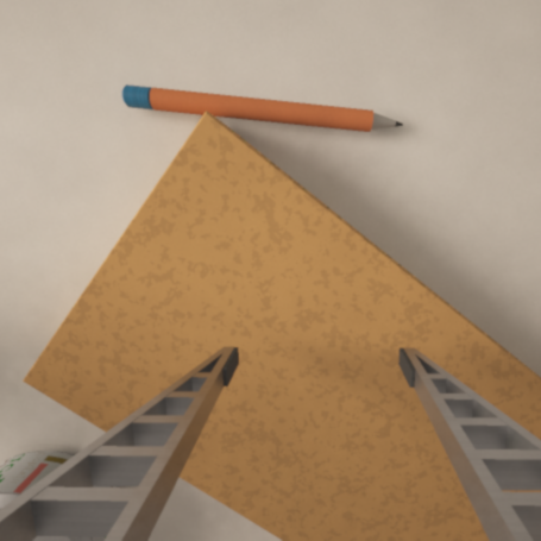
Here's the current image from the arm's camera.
How far is the box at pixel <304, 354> from the end effector fingertips (cm)? Roughly is fine. Say it as you would aloud. -> Two centimetres
Could you work out how far sideways the hand has to go to line up with the pen (cm)? Roughly is fine. Say it as you would aloud. -> Left three centimetres
Which direction and how far sideways to align the fingertips with the spot at pixel <457, 124> (cm)? Roughly is fine. Say it as you would aloud. -> Right seven centimetres
how about the spot at pixel <457, 124>, up or down from the tool axis in the gripper cam? -> Up
If the end effector travels 2 centimetres straight along where it's pointed, does it stop short of the pen? -> Yes
Is the gripper pointing at the spot at pixel <320, 206> tightly enough, meaning within 2 centimetres? -> No
